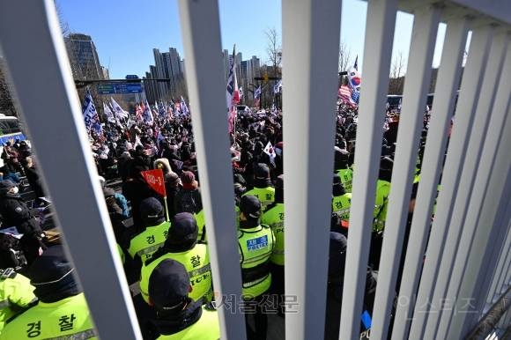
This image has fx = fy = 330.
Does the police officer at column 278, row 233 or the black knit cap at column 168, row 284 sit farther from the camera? the police officer
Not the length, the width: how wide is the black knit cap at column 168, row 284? 20.5 centimeters
